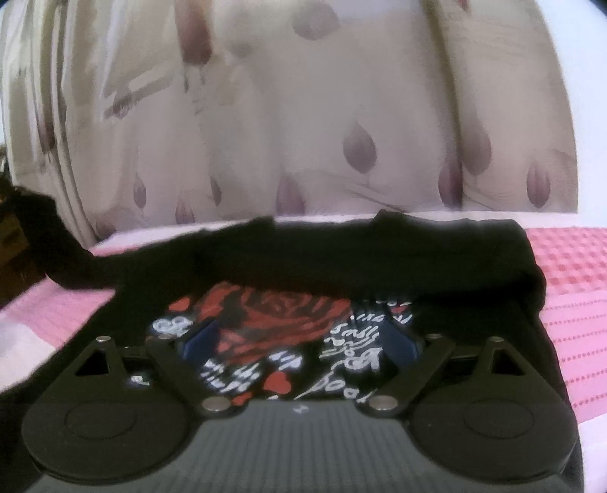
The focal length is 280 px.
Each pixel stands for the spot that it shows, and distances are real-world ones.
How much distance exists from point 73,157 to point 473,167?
2.910 ft

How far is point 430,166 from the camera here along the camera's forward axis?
15.50 inches

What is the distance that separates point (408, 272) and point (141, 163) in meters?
0.614

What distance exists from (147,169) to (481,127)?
0.670 m

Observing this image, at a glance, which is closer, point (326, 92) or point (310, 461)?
point (310, 461)

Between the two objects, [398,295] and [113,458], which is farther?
[398,295]

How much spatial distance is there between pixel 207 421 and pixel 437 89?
0.462 metres

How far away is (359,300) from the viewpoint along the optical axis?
235mm

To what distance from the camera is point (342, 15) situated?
32.3 centimetres

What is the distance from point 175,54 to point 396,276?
56.0 cm

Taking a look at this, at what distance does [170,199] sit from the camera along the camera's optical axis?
0.598 metres

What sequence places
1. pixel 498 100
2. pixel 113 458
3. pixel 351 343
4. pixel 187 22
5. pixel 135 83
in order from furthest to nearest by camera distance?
pixel 135 83, pixel 187 22, pixel 498 100, pixel 351 343, pixel 113 458

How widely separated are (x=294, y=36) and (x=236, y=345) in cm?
45.1

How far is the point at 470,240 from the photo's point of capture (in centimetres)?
26.6

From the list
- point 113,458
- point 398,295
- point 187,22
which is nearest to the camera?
point 113,458

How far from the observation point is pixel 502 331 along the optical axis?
0.493 feet

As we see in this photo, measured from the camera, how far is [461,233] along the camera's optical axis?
284mm

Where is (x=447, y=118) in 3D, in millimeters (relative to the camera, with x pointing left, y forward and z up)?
(-233, 347, 198)

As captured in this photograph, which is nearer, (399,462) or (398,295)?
(399,462)

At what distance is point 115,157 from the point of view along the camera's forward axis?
1.906 feet

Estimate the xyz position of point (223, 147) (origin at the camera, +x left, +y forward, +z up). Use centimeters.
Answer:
(13.2, 49.1, 19.1)

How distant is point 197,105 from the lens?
1.531 ft

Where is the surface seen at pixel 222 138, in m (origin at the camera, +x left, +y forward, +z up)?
(0.132, 0.483, 0.206)
